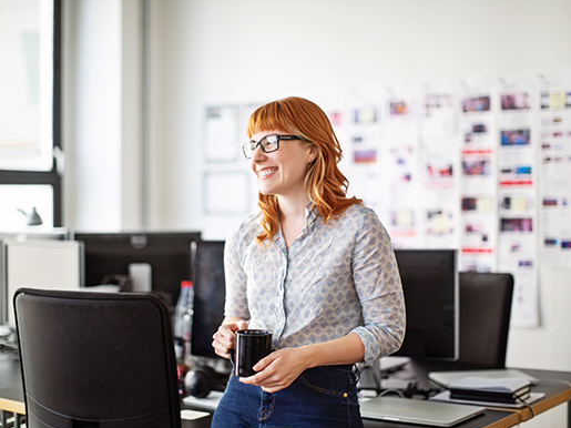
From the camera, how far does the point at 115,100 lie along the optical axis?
411 cm

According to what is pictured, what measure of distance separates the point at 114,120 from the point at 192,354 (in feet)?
7.59

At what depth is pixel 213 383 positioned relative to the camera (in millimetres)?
2067

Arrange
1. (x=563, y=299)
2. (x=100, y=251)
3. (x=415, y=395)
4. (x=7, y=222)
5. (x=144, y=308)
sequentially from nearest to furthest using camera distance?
(x=144, y=308) < (x=415, y=395) < (x=100, y=251) < (x=563, y=299) < (x=7, y=222)

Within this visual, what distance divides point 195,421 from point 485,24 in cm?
250

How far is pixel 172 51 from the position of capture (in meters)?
4.31

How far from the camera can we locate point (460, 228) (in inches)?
135

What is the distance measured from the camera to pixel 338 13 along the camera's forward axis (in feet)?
12.3

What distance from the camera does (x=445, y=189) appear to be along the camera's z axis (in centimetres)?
347

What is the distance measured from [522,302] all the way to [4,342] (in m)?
2.34

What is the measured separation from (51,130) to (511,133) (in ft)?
8.83

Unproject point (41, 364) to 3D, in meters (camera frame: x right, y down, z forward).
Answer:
(-0.50, 0.31, 1.39)

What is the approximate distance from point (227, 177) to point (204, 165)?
190 mm

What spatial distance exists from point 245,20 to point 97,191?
1373 mm

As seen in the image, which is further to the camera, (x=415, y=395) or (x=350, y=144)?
(x=350, y=144)

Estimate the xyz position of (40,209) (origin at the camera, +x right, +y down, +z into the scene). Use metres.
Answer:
(-1.50, -0.03, 4.16)

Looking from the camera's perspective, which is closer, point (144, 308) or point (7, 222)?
point (144, 308)

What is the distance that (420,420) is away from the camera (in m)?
1.72

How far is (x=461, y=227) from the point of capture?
135 inches

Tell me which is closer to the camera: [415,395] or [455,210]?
[415,395]

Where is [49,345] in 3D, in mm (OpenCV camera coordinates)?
(-473, 263, 1359)

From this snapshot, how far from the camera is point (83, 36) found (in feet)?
13.8

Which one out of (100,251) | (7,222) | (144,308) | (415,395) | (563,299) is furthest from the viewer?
(7,222)
